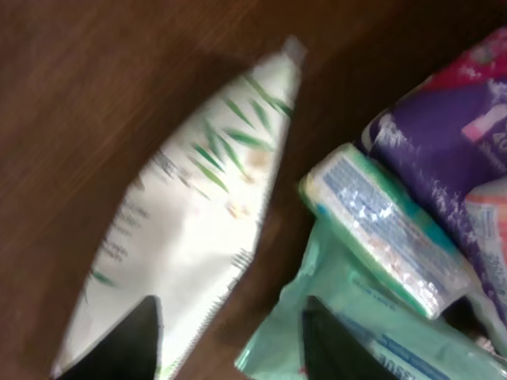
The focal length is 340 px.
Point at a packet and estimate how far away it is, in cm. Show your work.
Position in the image: (176, 251)
Edge pixels: (131, 185), (255, 245)
Span in the image = √((255 - 131)² + (245 - 185)²) = 138 px
Physical span ≈ 6.4 cm
Depth = focal length × physical span / span in the image = 340 × 6.4 / 138 = 15.8 cm
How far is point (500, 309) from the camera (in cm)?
11.8
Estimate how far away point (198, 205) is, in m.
0.15
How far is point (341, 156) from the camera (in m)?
0.14
